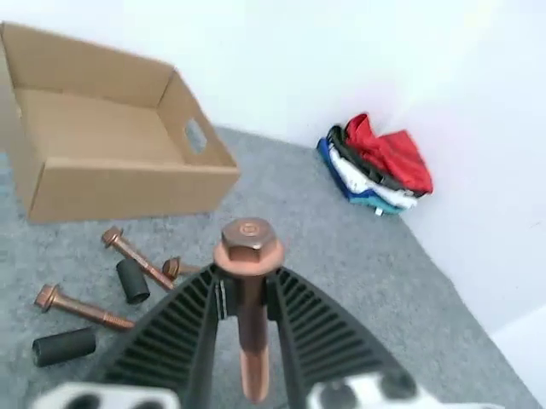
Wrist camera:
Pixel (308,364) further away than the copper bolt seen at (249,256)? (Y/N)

N

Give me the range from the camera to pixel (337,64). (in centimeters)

61.2 cm

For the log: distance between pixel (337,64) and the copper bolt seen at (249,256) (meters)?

0.558 m

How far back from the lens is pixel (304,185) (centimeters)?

62.2 cm

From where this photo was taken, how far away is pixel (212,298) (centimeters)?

11.3 cm

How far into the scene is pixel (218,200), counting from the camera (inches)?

16.7 in

